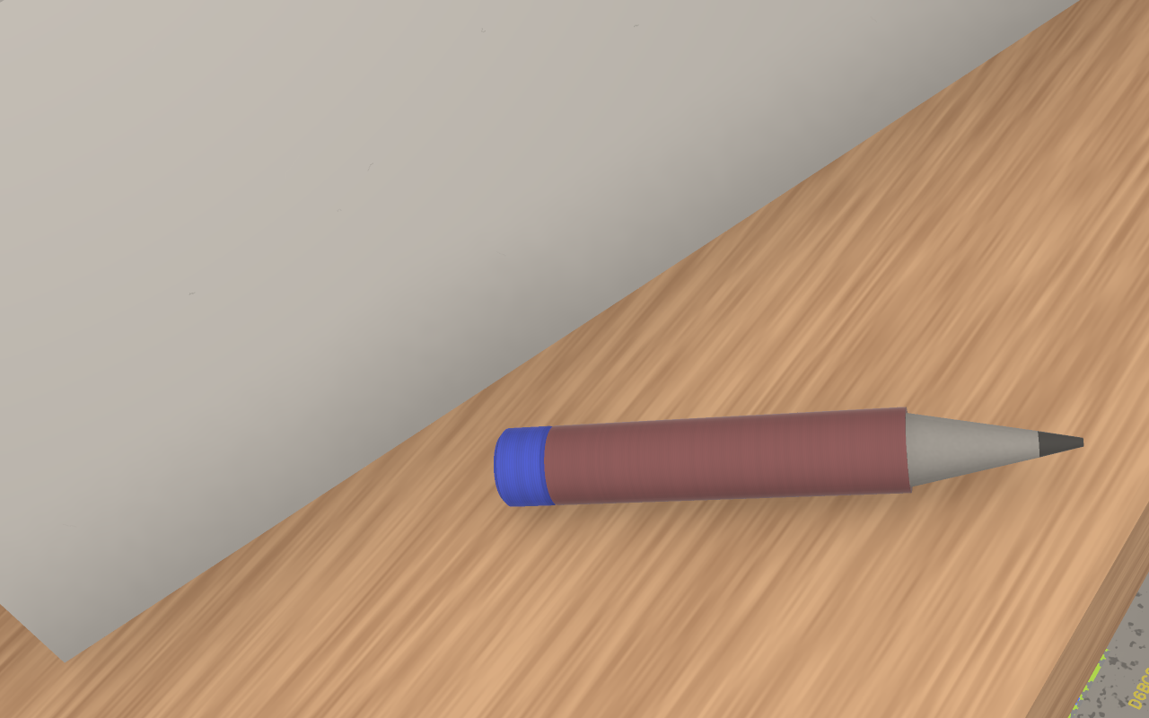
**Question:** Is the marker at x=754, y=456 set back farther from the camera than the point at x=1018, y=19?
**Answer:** No.

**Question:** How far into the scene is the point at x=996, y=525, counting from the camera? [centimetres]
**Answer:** About 22.4 centimeters.

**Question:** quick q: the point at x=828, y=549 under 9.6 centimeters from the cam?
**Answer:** No.

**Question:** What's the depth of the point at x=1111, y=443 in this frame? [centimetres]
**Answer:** About 22.9 centimeters.

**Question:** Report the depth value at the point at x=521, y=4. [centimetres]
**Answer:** About 23.4 centimeters.

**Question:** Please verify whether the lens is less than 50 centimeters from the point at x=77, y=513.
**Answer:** Yes.

